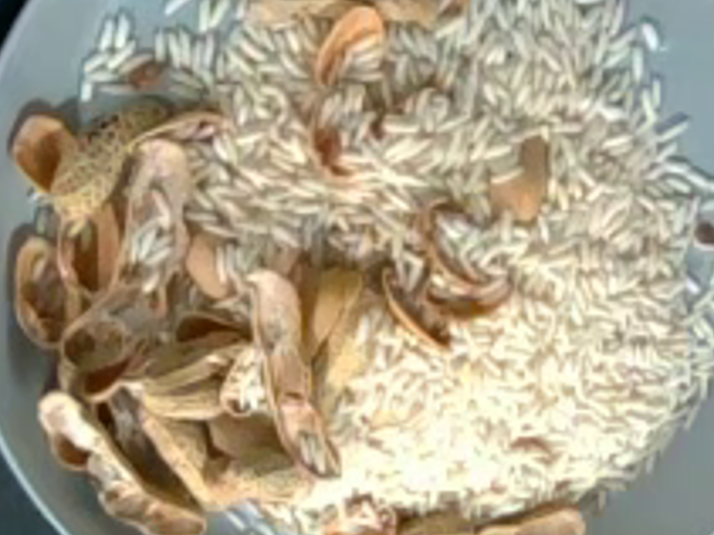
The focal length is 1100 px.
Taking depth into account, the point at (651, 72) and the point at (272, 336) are 9 centimeters apart.
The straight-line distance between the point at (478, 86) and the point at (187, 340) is 7 centimeters.
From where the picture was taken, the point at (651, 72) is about 23 centimeters away.
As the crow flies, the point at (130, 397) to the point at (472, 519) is 9 centimeters.
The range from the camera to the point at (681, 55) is 23 centimeters.
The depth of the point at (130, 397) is 22 centimeters.
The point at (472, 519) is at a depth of 25 centimeters.
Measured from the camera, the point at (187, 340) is 22 centimeters away.
